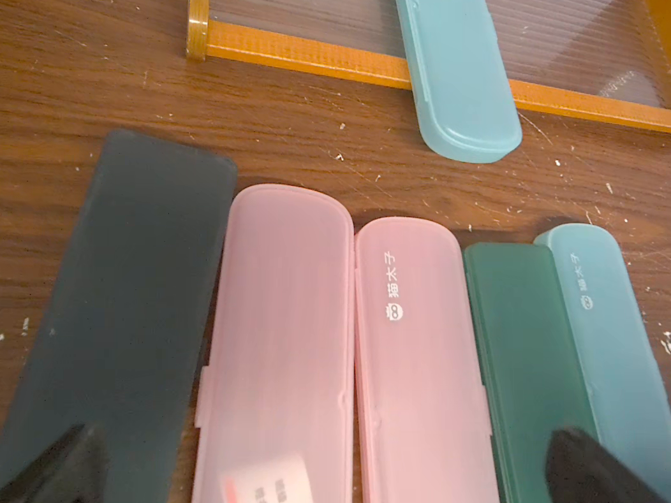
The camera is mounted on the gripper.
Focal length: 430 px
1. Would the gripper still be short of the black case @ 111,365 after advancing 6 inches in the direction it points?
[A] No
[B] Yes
[A] No
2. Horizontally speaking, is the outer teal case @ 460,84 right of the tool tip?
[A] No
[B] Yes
[B] Yes
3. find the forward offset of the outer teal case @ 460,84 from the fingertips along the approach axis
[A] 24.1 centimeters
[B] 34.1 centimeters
[A] 24.1 centimeters
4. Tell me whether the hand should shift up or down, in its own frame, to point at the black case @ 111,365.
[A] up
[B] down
[B] down
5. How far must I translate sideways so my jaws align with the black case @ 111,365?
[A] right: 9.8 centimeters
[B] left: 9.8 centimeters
[B] left: 9.8 centimeters
